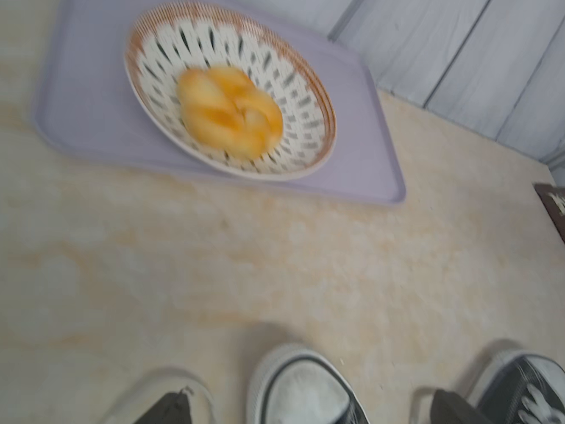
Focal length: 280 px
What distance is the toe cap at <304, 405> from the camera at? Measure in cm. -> about 18.5 cm
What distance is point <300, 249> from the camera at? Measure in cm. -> about 28.0 cm
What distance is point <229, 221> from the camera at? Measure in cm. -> about 26.3 cm
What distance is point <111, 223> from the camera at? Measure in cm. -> about 22.4 cm
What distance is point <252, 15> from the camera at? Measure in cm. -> about 39.4 cm
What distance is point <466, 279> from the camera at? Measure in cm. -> about 36.1 cm
